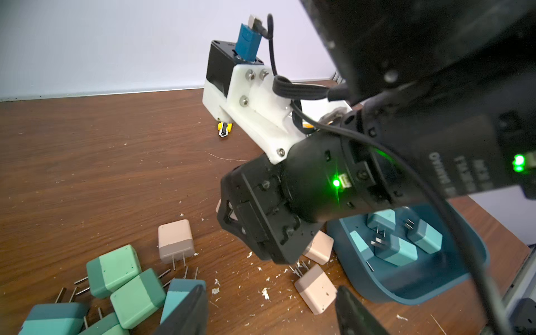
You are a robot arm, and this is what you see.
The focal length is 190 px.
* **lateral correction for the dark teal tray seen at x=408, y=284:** Right.
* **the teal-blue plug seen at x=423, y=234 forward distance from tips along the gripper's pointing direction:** 19.8 cm.
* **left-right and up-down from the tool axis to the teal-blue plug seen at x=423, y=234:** Right: 27.7 cm, down: 14.0 cm.
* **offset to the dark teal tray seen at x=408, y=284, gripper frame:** Right: 22.4 cm, down: 18.3 cm, forward: 13.7 cm.
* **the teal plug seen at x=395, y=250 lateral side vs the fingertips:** Right.
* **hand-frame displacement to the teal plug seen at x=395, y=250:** Right: 19.7 cm, down: 13.2 cm, forward: 15.3 cm.
